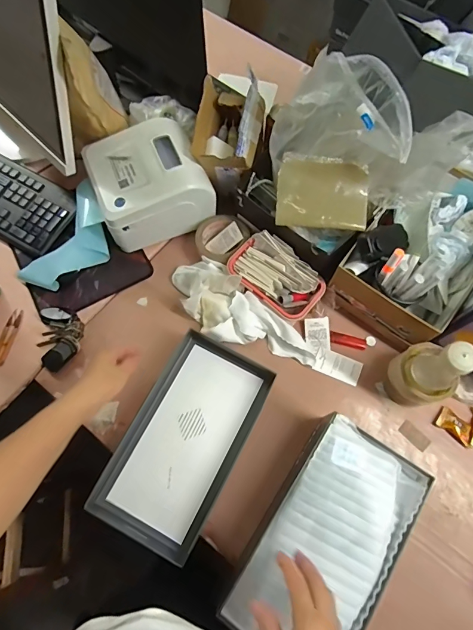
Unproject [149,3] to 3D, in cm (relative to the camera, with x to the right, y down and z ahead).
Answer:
(-15.2, -54.0, 64.5)

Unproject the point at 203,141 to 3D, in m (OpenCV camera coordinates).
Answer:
(-0.057, -0.303, 0.647)

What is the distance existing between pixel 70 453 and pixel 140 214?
89.0cm

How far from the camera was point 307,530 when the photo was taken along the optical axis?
19.23 inches

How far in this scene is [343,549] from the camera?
48.3 centimetres

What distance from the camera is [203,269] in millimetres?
675

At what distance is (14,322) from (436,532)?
0.78 metres

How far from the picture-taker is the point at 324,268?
60.7cm

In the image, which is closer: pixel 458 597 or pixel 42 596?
pixel 458 597

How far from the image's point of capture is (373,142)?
527 millimetres

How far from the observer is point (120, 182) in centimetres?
62.4

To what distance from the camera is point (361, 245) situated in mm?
598

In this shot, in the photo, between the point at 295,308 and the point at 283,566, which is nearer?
the point at 283,566

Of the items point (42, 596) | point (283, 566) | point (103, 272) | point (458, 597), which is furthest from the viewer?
point (42, 596)

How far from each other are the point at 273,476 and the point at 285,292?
30.4cm

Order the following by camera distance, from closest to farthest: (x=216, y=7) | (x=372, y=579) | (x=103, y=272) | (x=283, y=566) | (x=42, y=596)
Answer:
(x=283, y=566)
(x=372, y=579)
(x=103, y=272)
(x=42, y=596)
(x=216, y=7)

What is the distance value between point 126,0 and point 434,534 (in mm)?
1020

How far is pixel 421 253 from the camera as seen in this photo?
61.4 cm

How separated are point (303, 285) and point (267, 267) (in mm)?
70

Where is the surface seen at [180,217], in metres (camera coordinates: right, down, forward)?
(-0.103, -0.179, 0.684)

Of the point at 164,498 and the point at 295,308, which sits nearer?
the point at 164,498

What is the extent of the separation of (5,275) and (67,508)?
0.79m

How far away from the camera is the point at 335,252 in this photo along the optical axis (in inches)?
23.33
